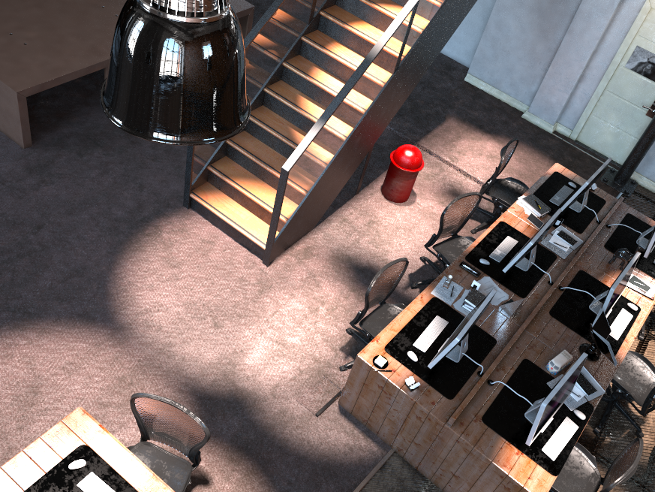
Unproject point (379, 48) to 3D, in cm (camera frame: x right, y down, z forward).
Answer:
(48, -182, 608)

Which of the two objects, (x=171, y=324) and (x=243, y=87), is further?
(x=171, y=324)

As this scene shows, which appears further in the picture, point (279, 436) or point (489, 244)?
point (489, 244)

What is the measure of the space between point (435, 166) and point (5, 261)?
5155mm

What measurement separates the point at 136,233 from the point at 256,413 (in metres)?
2.32

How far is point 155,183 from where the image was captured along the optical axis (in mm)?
7368

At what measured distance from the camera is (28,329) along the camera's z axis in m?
5.78

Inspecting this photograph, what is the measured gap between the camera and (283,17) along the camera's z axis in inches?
262

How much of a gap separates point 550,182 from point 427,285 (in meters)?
1.98

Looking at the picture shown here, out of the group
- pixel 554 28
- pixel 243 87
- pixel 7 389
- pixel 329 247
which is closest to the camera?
pixel 243 87

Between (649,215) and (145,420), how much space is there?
728cm

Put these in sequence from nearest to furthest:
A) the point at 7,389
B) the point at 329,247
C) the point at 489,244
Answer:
the point at 7,389, the point at 489,244, the point at 329,247

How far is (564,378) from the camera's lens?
492 cm

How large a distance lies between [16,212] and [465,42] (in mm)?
7214

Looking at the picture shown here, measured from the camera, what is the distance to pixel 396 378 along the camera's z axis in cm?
529

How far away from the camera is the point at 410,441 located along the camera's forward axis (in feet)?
17.9

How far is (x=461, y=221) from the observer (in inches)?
272

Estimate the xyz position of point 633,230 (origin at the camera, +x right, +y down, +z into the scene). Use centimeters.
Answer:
(342, -17, 733)

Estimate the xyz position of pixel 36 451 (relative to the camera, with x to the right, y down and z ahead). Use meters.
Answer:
(-1.86, 1.31, 4.34)

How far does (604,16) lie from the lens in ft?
28.4

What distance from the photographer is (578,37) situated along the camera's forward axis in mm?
8986

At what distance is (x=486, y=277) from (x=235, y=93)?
4811mm
